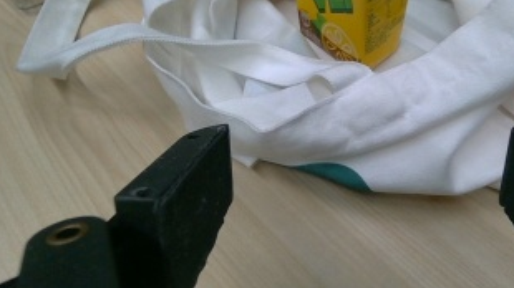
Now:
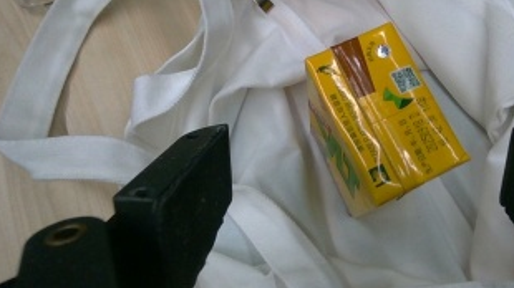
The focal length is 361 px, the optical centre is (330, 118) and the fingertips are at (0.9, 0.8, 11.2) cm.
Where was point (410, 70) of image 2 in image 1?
out of view
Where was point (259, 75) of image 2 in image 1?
out of view
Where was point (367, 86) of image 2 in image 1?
out of view
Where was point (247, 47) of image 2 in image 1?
out of view
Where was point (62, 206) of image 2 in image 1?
[90, 133]
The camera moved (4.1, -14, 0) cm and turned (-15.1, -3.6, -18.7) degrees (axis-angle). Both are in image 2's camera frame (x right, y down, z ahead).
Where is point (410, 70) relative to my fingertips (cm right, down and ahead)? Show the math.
Match in image 1: out of view, so can't triangulate
Depth ≈ 14.2 cm
Right of the camera = (x - centre x) * depth / focal length = (410 - 330) * 14.2 / 361 = 3.1 cm
Down from the camera = (y - centre y) * depth / focal length = (70 - 118) * 14.2 / 361 = -1.9 cm
From the fingertips = (right, down, depth) - fingertips = (3.1, -1.9, 14.2) - (0.9, 0.8, 11.2) = (2.2, -2.7, 3.0) cm
Between the fingers? no
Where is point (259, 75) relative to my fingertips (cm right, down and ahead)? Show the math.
Match in image 1: out of view, so can't triangulate
Depth ≈ 21.3 cm
Right of the camera = (x - centre x) * depth / focal length = (259 - 330) * 21.3 / 361 = -4.2 cm
Down from the camera = (y - centre y) * depth / focal length = (75 - 118) * 21.3 / 361 = -2.5 cm
From the fingertips = (right, down, depth) - fingertips = (-4.2, -2.5, 21.3) - (0.9, 0.8, 11.2) = (-5.1, -3.3, 10.1) cm
Between the fingers? no
